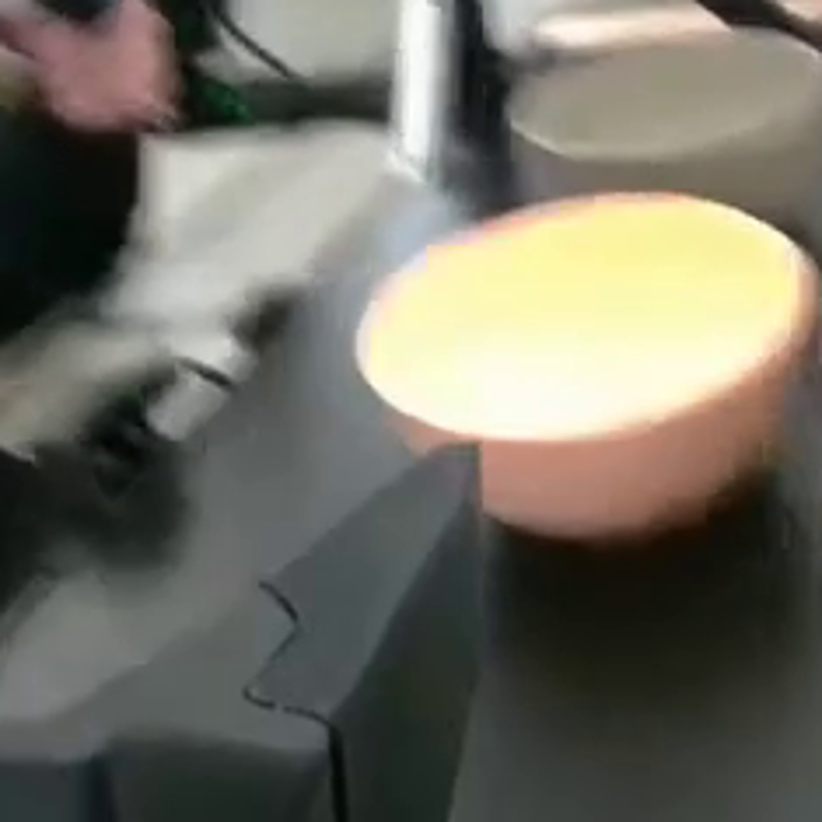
I'm wondering whether the peach-orange bowl is less wide than 0.07 m. True or false?
False
Let me know the depth of the peach-orange bowl. I need it in meters. A rough figure will do. Reply in plain English.
Estimated at 0.44 m.
